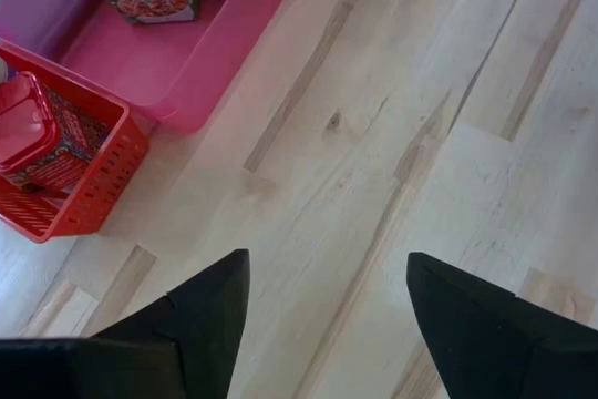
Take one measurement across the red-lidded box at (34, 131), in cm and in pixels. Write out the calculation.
True span ≈ 6.7 cm
Opposite edges: (4, 176), (59, 97)
Apparent span = √((59 − 4)² + (176 − 97)²) = 96 px
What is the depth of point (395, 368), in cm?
23.9
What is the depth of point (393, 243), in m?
0.260
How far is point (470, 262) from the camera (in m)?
0.249
